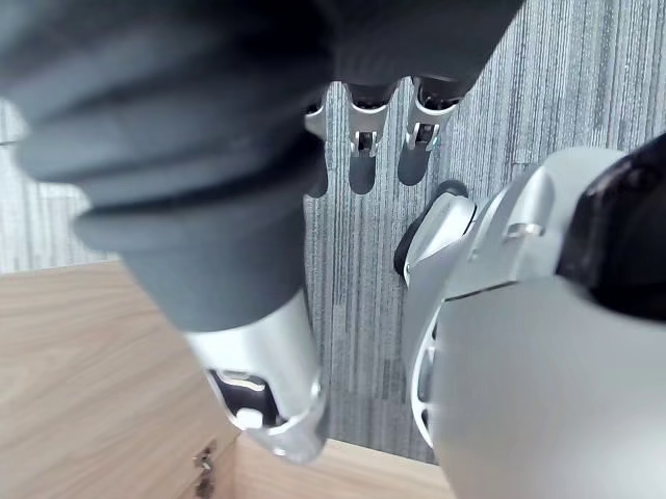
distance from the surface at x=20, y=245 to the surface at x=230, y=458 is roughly 96.8 cm
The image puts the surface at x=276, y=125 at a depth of 4.1 cm.
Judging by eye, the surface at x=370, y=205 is 63.2 cm from the camera.
